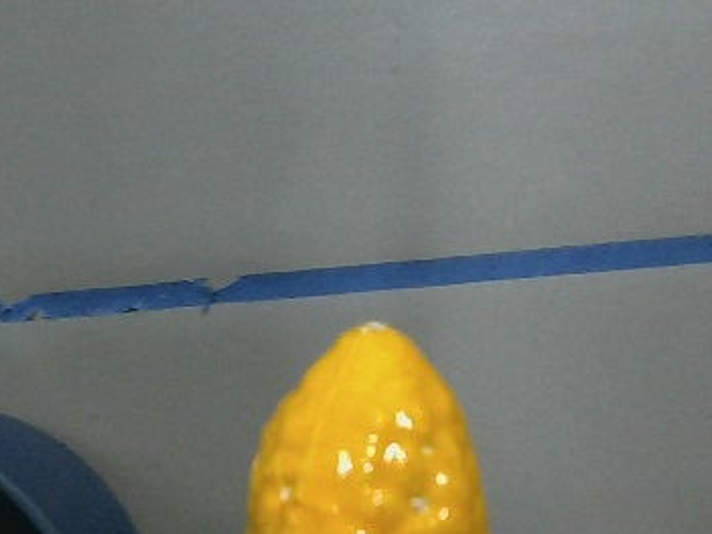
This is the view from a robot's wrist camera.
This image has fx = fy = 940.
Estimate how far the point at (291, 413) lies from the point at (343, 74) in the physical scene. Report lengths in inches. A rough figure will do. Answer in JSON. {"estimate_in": 9}
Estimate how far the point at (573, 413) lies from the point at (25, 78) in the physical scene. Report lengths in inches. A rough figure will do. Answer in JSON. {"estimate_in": 9}
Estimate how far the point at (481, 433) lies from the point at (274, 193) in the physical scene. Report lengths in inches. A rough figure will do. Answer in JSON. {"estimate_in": 5}
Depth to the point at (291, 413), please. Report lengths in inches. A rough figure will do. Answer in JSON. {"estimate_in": 6}
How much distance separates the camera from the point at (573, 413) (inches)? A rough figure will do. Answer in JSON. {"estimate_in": 14}
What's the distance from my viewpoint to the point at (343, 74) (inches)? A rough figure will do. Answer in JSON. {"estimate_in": 14}
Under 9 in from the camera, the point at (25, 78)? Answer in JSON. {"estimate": false}
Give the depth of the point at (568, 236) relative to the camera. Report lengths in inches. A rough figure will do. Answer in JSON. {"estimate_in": 14}
